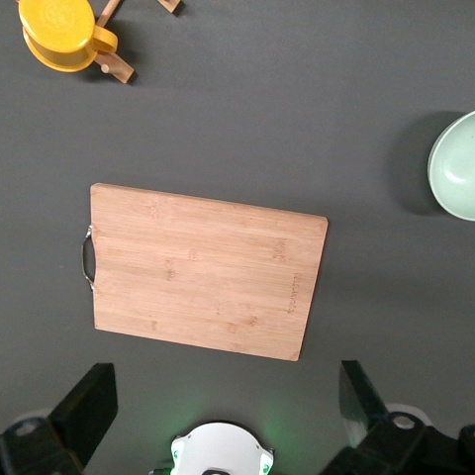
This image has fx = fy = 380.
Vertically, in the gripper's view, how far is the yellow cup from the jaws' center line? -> up by 248mm
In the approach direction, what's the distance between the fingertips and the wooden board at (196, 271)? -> approximately 397mm
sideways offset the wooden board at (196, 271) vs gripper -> left by 73mm
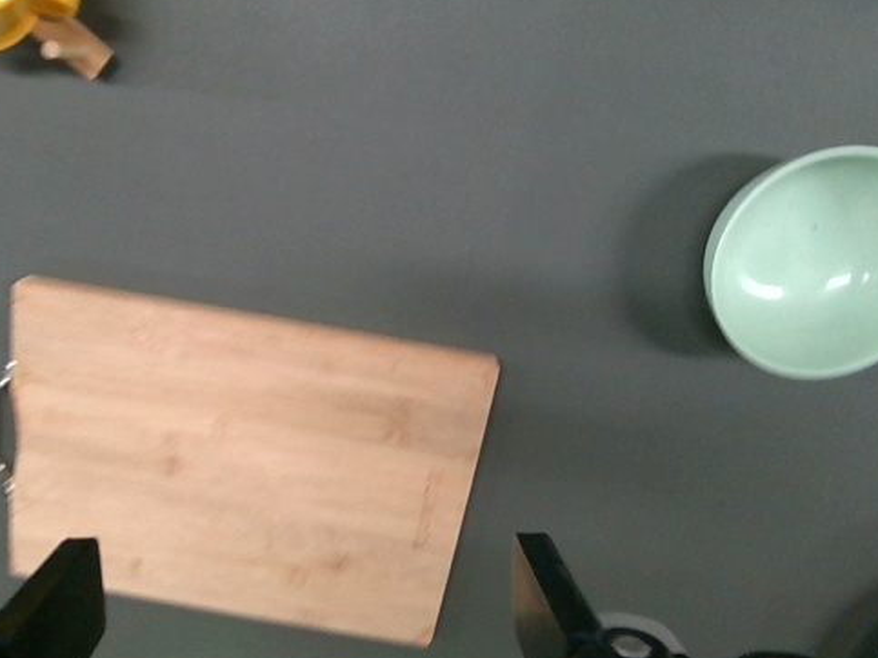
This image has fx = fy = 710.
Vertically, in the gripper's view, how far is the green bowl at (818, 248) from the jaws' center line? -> up by 80mm
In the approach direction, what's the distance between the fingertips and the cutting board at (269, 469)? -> approximately 331mm
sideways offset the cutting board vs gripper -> left by 50mm
